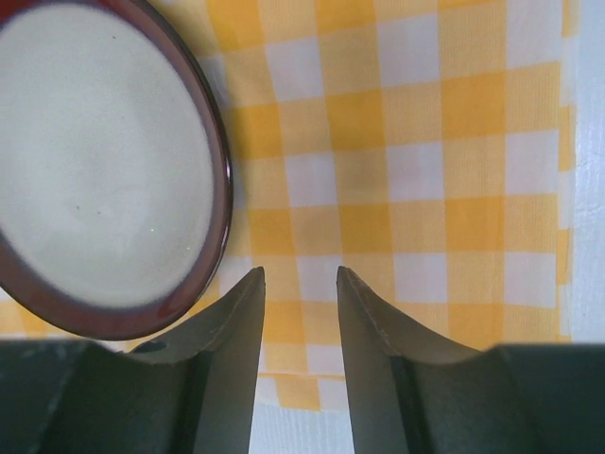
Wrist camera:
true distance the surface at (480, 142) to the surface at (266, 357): 165 millimeters
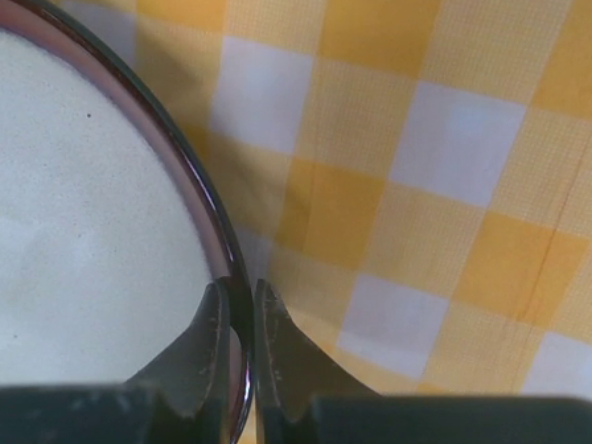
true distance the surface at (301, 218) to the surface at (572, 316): 75 millimeters
